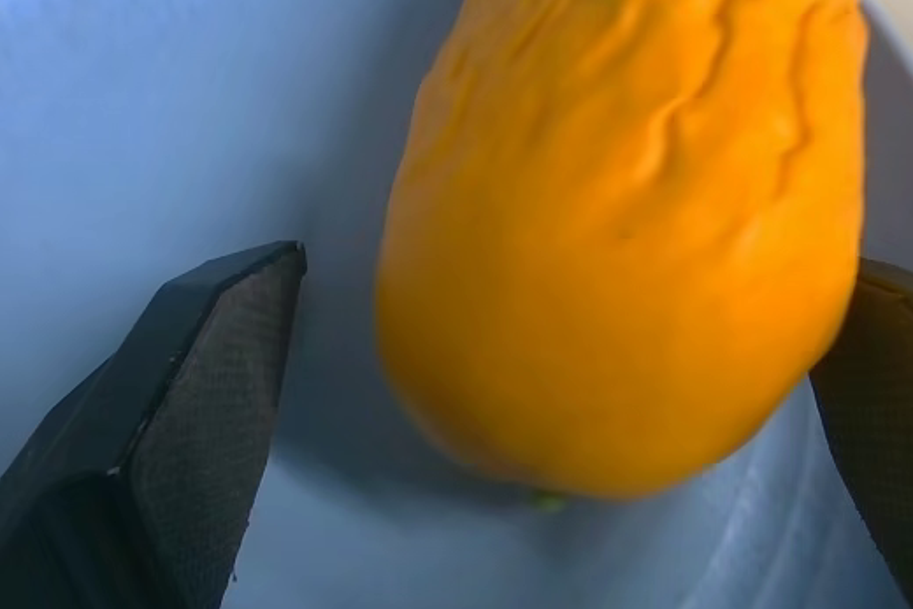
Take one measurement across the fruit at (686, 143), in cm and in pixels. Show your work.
True size ≈ 4.9 cm
Endpoints: (407, 137), (862, 147)
Apparent size = √((862 - 407)² + (147 - 137)²) = 455 px
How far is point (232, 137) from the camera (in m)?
0.12
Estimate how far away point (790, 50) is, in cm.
6.8
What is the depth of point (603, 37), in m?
0.07
